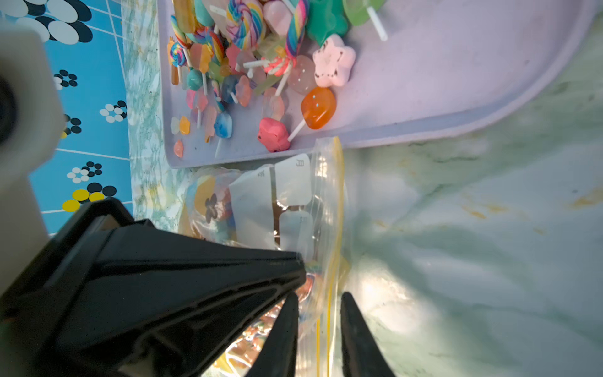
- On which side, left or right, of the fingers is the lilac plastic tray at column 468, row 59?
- Right
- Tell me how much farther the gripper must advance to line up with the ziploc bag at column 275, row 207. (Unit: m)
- 0.041 m
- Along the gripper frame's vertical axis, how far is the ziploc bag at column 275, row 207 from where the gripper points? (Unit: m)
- Up by 0.022 m
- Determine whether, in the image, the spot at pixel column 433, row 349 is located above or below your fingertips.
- Below
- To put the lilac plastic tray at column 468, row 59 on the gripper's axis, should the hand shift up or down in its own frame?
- Up
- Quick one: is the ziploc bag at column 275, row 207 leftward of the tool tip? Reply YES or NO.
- YES
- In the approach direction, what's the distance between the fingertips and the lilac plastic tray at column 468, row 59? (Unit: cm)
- 3.3 cm
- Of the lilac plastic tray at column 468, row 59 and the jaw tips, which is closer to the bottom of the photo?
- The jaw tips
